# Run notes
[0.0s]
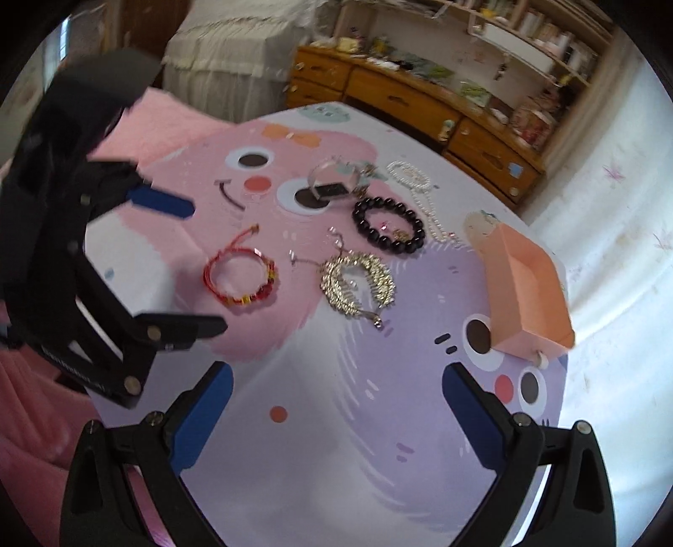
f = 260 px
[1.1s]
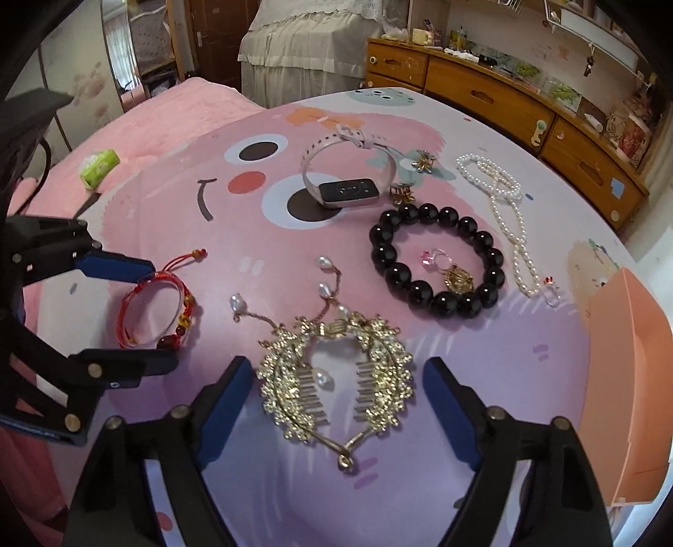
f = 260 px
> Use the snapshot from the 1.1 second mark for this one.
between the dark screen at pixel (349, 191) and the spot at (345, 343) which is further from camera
the dark screen at pixel (349, 191)
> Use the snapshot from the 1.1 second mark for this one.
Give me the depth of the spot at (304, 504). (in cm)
approximately 8.7 cm
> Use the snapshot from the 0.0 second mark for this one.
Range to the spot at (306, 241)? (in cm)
approximately 25.5 cm
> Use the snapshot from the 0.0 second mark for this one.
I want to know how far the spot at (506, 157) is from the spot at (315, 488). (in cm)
approximately 98.4 cm
